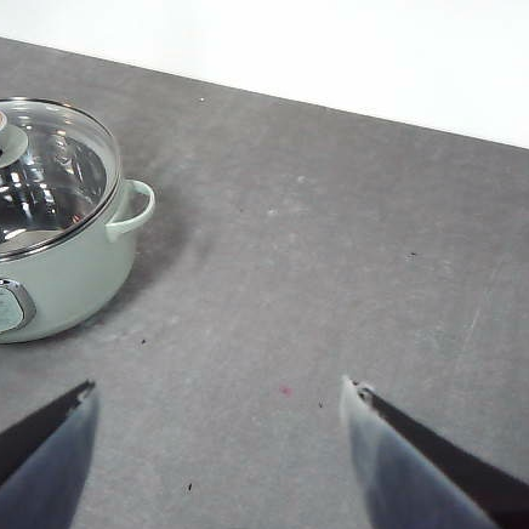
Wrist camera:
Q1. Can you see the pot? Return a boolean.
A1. True

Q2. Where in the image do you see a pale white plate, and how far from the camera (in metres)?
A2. Not in the image.

